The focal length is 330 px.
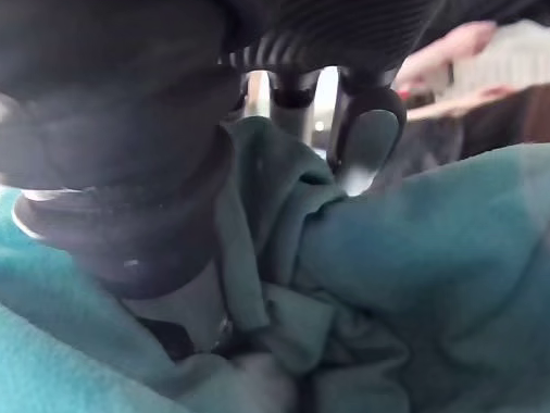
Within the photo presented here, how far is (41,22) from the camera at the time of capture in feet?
0.115

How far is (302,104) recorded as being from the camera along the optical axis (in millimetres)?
119

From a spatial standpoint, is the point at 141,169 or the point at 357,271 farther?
the point at 357,271

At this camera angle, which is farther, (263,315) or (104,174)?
(263,315)

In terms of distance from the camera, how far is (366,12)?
6.5cm

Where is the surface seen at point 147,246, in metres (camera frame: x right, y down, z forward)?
(-0.024, 0.008, 0.062)

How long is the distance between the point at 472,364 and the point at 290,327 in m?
0.045

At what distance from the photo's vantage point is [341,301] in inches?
3.35

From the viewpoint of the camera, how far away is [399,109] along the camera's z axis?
0.100m

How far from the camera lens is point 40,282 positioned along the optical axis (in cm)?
6.4

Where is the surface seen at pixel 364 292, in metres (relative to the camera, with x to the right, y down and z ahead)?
(0.022, 0.022, 0.083)

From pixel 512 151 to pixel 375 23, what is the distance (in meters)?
0.048

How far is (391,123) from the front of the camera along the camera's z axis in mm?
103

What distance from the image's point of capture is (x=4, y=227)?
0.218 feet

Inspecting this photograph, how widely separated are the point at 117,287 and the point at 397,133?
0.317 ft

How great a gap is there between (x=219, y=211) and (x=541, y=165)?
0.258ft

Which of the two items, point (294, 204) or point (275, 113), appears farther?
point (275, 113)
